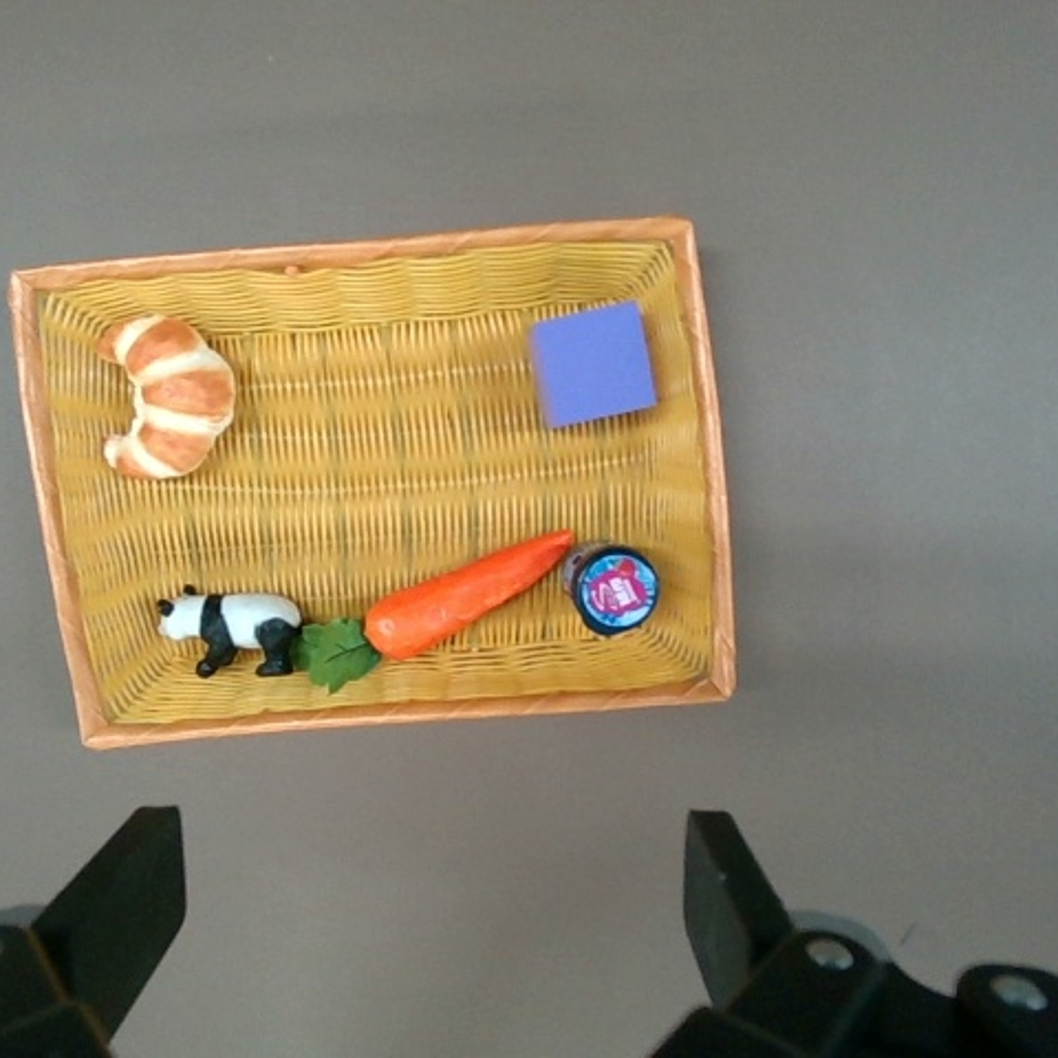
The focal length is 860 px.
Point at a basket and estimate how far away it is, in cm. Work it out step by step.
Location: (389, 452)
Edges: (40, 511), (721, 455)
Size in pixels = √((721 − 40)² + (511 − 455)²) = 683 px
Actual size ≈ 39.8 cm
Depth = focal length × actual size / size in pixels = 860 × 39.8 / 683 = 50.1 cm
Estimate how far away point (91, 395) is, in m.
0.528
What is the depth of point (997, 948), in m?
0.586
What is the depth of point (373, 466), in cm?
55.4
